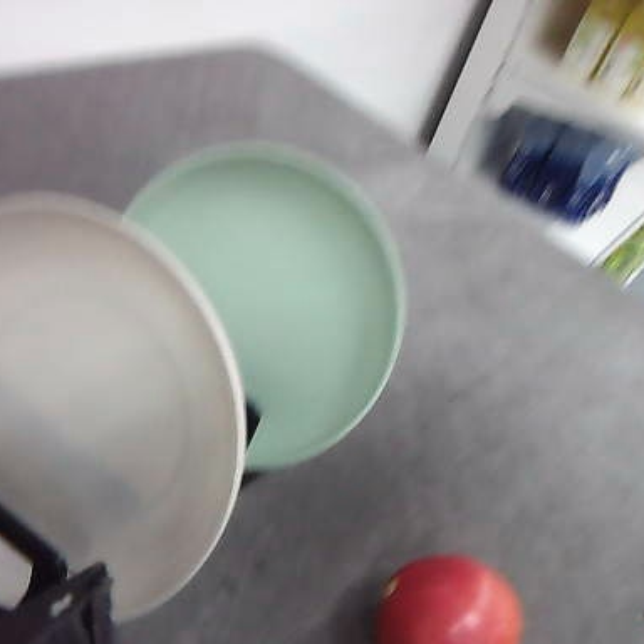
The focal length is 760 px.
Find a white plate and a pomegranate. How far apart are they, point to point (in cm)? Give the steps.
White plate: at (56, 353), depth ~ 39.4 cm
Pomegranate: at (451, 621), depth ~ 41.2 cm
Difference in the image plane ~ 25.1 cm
Depth difference = 41.2 - 39.4 = 1.8 cm
Total distance = sqrt(difference in the image plane**2 + depth difference**2) = sqrt(25.1**2 + 1.8**2) = 25.2 cm
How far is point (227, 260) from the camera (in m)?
0.502
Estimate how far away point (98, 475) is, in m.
0.395
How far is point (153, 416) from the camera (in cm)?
38.6
